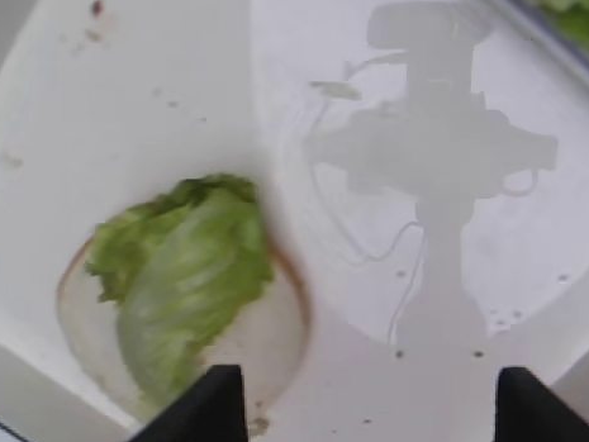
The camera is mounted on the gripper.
What's the horizontal offset of the lettuce at (181,260) from the tool tip in this view? Round it.
Answer: left: 6 centimetres
From this vantage point, how far off is the lettuce at (181,260)? Round it.
Answer: about 20 centimetres
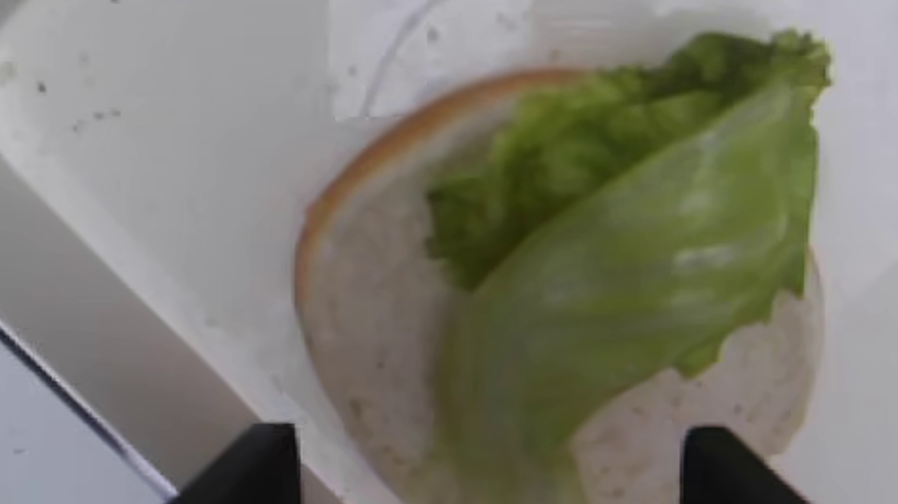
From this vantage point, how far off is the large lettuce leaf at (575,137)? Round it.
Answer: about 15 centimetres
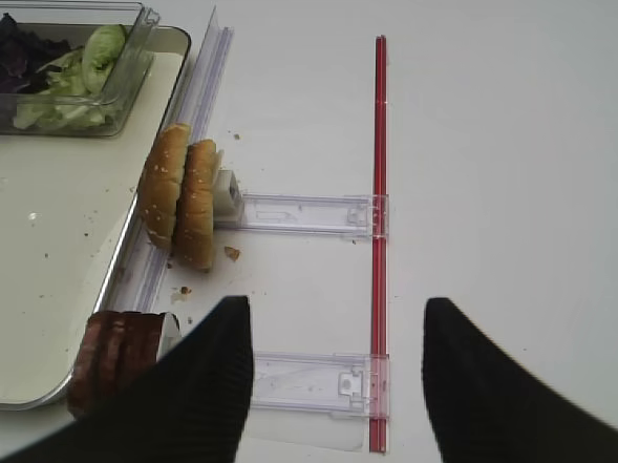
From this vantage point, how far off is the tray at (66,189)? Round it.
Answer: about 42 centimetres
